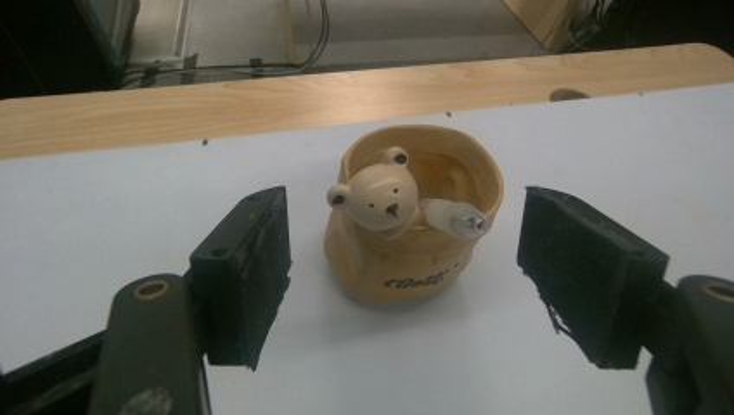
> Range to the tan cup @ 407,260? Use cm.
It's roughly 17.4 centimeters from the lens.
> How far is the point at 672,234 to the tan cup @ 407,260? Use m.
About 0.215 meters apart.
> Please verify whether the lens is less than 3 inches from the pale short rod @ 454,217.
no
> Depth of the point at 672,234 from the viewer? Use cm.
26.2 centimeters or so.
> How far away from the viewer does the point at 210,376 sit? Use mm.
Close to 191 millimeters.
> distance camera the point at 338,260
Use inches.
Its depth is about 8.0 inches.
